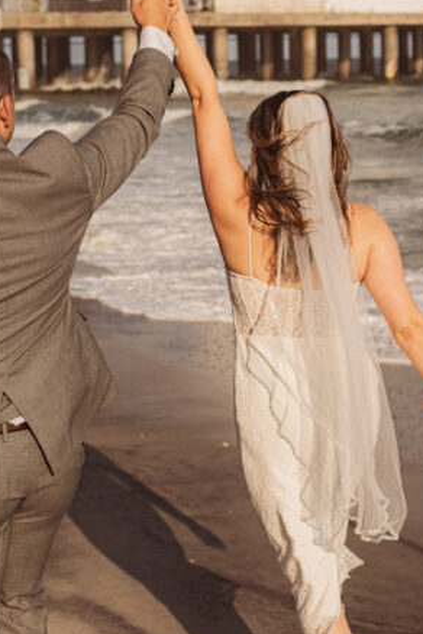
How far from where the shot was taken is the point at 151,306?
304 inches

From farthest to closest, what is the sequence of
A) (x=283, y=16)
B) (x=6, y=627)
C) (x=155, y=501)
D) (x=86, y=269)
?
(x=283, y=16), (x=86, y=269), (x=155, y=501), (x=6, y=627)

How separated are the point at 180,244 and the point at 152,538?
6.69 metres

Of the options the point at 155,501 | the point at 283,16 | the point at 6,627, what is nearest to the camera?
the point at 6,627

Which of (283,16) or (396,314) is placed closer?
(396,314)

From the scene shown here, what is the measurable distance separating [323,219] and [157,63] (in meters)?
0.41

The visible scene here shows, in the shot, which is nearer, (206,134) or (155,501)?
(206,134)

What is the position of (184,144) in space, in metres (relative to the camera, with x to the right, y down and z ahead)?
(-0.44, -2.83, 23.29)

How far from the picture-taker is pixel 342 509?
8.57 ft

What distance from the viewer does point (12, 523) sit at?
224 cm

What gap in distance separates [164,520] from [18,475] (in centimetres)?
186

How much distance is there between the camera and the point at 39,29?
48.0 m

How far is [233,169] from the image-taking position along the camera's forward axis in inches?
102

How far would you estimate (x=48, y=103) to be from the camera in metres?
39.3

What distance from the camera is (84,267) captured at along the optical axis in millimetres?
9275

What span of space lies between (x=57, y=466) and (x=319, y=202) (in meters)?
0.71

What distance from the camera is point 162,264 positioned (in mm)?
9358

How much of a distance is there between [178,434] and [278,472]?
2320 millimetres

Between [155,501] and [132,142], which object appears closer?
[132,142]

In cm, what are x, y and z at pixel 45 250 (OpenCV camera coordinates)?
(-25, -10, 216)

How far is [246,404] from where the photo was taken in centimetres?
265

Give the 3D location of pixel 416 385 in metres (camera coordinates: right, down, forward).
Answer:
(0.83, 0.27, 5.84)

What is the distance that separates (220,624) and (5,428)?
1.27 metres
